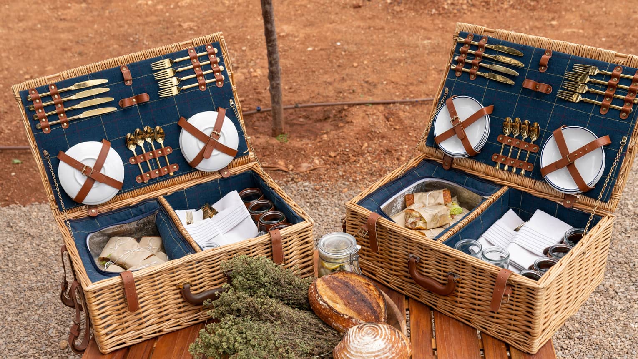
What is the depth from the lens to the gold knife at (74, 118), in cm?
255.3
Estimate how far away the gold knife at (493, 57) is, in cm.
266.2
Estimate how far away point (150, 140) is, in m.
2.697
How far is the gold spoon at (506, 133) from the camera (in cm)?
269.5
